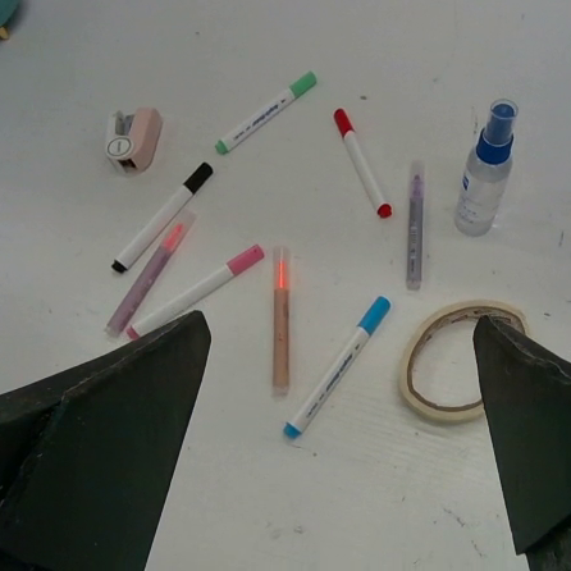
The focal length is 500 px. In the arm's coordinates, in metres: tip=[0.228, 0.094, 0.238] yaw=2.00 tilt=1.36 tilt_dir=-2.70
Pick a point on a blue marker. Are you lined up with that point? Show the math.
Blue marker: at (379, 309)
Spot straight below the gripper: (374, 441)
Error right in the picture ≈ 0.004 m
Error up in the picture ≈ 0.096 m
Picture right, in the arm's axes = (cos(yaw), sin(yaw)) = (cos(2.00), sin(2.00)) = (-0.416, 0.909)
Picture up, in the arm's axes = (-sin(yaw), cos(yaw)) = (-0.909, -0.416)
Move = error right * picture right + error up * picture up = 0.004 * (-0.416, 0.909) + 0.096 * (-0.909, -0.416) = (-0.089, -0.036) m
New position = tip + move = (0.228, 0.094) + (-0.089, -0.036) = (0.139, 0.058) m
Distance to move = sqrt((-0.089)^2 + (-0.036)^2) = 0.096 m
Lined up (within 0.02 m)? 0.096 >= 0.02, so no
